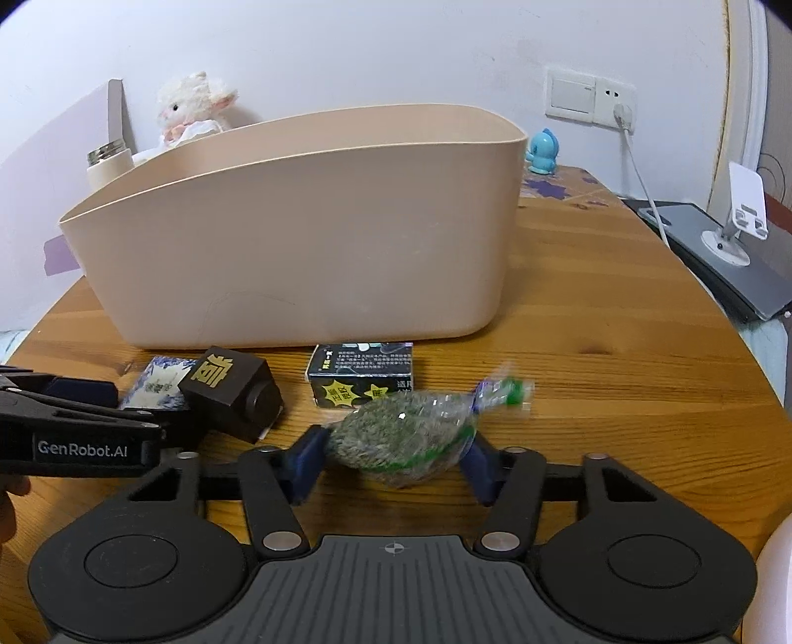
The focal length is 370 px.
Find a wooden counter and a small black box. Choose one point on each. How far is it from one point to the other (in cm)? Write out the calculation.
Wooden counter: at (619, 377), depth: about 18.8 cm
Small black box: at (364, 377), depth: about 17.0 cm
Difference in the image plane: about 14.6 cm
Depth difference = 18.8 - 17.0 = 1.8 cm
Total distance = sqrt(difference in the image plane^2 + depth difference^2) = sqrt(14.6^2 + 1.8^2) = 14.7 cm
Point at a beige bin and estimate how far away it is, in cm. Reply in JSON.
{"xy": [297, 238], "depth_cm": 15.7}
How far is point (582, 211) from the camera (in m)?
0.373
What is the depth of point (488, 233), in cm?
16.4
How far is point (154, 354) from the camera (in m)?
0.228
